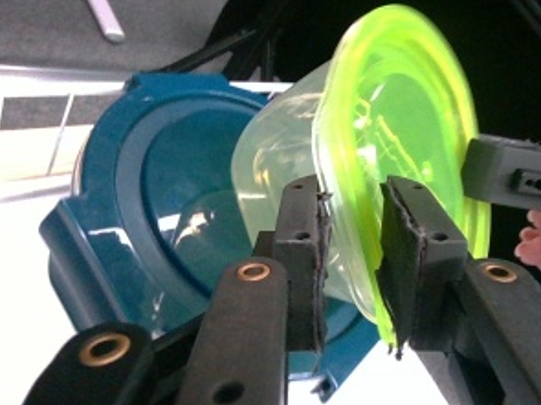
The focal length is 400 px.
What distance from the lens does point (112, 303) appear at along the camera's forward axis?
0.123 m

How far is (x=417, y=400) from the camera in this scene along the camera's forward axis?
519 mm

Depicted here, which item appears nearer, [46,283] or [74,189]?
[74,189]

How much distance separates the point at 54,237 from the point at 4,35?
1475 mm

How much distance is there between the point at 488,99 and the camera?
3.313ft

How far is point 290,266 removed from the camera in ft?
0.252

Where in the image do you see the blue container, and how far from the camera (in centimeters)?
(147, 217), 14.2 centimeters

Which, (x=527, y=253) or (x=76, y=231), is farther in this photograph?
(x=527, y=253)

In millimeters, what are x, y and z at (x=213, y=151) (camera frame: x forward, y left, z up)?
(178, 24, 23)

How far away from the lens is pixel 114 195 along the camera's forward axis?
5.47 inches

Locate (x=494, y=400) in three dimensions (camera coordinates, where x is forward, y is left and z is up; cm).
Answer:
(6.0, -3.6, -3.2)

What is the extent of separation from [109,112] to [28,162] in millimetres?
322

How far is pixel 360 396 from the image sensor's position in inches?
18.66

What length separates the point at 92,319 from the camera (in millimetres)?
127

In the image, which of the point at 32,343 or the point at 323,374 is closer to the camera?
the point at 323,374

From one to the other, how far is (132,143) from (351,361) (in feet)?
0.388

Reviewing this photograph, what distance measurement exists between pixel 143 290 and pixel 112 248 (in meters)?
0.017

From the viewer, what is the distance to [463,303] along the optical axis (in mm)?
66
